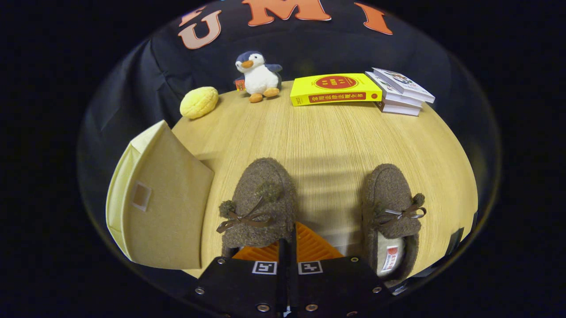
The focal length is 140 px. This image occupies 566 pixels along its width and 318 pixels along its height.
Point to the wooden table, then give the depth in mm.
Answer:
[327,132], 317 mm

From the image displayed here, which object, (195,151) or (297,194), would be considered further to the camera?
(195,151)

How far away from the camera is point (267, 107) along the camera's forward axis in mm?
428

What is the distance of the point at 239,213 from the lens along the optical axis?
0.126 m

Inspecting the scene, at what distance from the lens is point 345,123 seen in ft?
1.069

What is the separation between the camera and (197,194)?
0.239m

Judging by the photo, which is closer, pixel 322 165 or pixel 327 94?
pixel 322 165

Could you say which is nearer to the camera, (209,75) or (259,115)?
(259,115)

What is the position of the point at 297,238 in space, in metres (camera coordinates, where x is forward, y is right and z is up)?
(0.104, 0.009, -0.070)

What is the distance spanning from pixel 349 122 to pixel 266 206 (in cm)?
31.0

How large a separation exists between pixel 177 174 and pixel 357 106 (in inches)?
18.72

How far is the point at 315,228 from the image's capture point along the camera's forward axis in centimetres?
21.0

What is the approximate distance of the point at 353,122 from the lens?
12.68 inches

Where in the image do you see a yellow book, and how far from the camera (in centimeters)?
(335, 89), 33.5 centimeters

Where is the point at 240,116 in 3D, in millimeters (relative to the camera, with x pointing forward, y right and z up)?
(430, -149, 180)

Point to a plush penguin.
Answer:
(258,77)

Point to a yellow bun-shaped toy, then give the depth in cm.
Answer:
(199, 102), 43.5 cm

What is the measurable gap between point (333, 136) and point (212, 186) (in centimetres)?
29.9

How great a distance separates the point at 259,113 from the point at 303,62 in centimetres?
41.1

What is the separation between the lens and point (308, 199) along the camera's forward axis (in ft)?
0.792

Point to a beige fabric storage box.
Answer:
[163,203]

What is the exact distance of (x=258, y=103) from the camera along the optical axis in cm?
45.6
